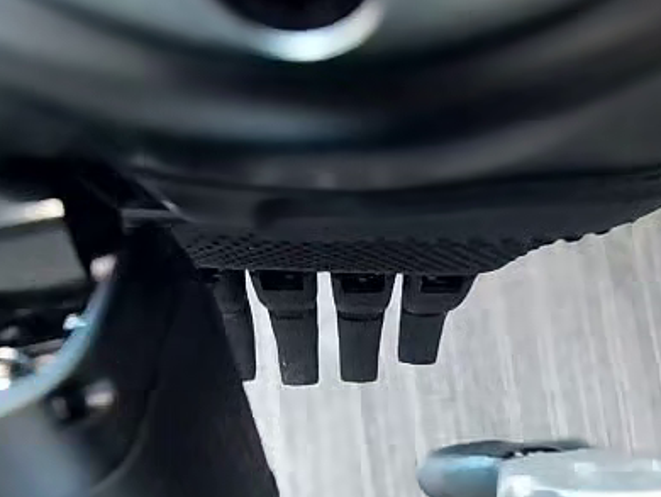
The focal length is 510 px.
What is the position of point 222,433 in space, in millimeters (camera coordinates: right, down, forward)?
(-14, 25, 66)

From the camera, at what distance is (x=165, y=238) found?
65 millimetres

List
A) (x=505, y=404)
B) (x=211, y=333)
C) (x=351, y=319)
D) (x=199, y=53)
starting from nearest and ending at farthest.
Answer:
(x=199, y=53)
(x=211, y=333)
(x=351, y=319)
(x=505, y=404)

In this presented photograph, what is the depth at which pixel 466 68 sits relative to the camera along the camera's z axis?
4.8 cm

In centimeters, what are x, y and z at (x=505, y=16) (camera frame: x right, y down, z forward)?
(1.5, -1.9, 4.5)

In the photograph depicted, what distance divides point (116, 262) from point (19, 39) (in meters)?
0.02

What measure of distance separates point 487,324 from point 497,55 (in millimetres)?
606

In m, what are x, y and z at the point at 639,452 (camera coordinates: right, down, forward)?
(0.350, 0.228, 0.532)

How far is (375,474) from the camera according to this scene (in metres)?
0.62

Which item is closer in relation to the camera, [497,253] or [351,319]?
[497,253]

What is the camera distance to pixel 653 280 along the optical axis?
57.0 centimetres

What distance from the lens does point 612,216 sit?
0.224 feet

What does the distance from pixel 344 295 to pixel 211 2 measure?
0.349 feet

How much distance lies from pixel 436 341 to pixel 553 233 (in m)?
0.10

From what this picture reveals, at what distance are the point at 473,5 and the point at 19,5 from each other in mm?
34

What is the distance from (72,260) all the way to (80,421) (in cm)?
1.5

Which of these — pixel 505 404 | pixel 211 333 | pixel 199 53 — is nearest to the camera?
pixel 199 53

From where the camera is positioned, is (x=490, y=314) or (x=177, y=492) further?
(x=490, y=314)

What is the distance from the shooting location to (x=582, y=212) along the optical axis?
0.07 m

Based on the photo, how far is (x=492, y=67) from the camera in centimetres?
4.8

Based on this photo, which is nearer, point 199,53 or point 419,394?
point 199,53

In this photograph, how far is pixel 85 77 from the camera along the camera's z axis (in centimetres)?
4.5

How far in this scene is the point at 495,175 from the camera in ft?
0.19
